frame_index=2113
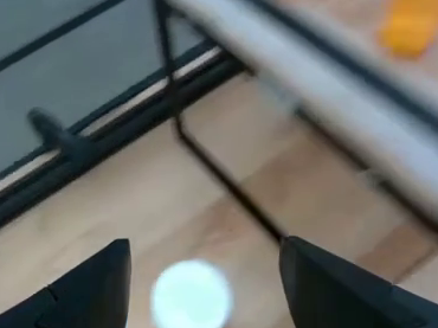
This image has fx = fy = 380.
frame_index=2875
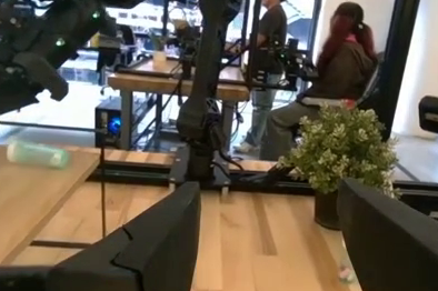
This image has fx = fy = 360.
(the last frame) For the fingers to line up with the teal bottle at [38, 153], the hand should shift 25.3 centimetres left.
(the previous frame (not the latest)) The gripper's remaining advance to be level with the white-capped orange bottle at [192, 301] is 8.5 centimetres.
